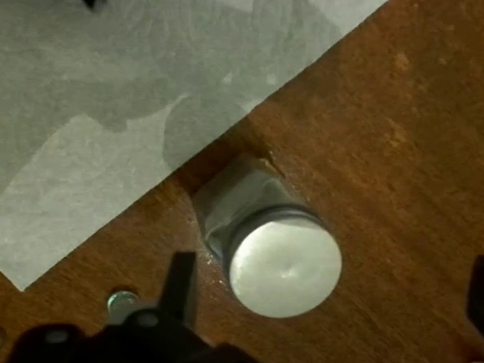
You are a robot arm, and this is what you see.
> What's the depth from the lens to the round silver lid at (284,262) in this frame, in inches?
Approximately 7.2 inches.
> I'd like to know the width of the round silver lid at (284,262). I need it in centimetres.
Approximately 4.1 centimetres.
